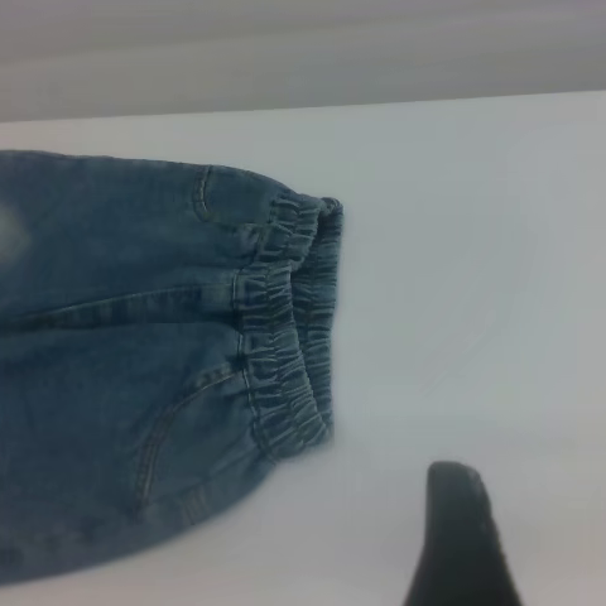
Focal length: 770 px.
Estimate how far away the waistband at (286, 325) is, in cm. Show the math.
Real span ≈ 6.4 cm
Edge pixels: (240, 323), (330, 328)
Apparent span = sqrt((330 - 240)^2 + (328 - 323)^2) = 90 px
Distance from the camera = focal length * real span / apparent span = 770 * 6.4 / 90 = 54.8 cm
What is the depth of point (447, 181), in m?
0.640
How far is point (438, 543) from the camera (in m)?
0.099
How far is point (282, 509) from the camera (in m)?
0.463
